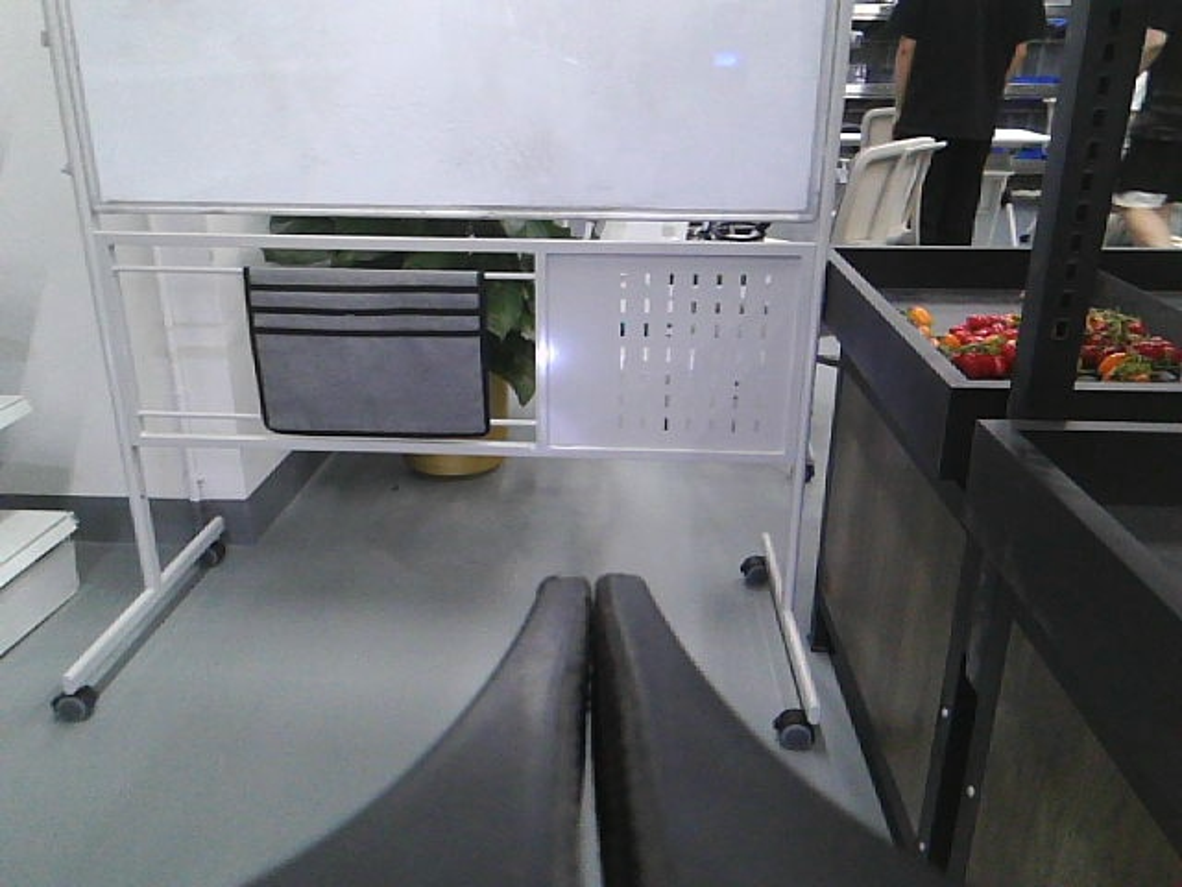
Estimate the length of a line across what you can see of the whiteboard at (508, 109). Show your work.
Real size ~ 117.1 cm
Edges: (78, 109), (822, 109)
Size in the image = 822 - 78 = 744 px
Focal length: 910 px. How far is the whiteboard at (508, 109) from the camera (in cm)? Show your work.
Distance = focal length * real size / size in the image = 910 * 117.1 / 744 = 143.2 cm
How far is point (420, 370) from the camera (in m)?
1.566
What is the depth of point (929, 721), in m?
1.130
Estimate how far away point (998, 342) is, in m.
1.162
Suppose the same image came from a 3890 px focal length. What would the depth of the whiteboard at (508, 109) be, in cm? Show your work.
Distance = focal length * real size / size in the image = 3890 * 117.1 / 744 = 612.3 cm
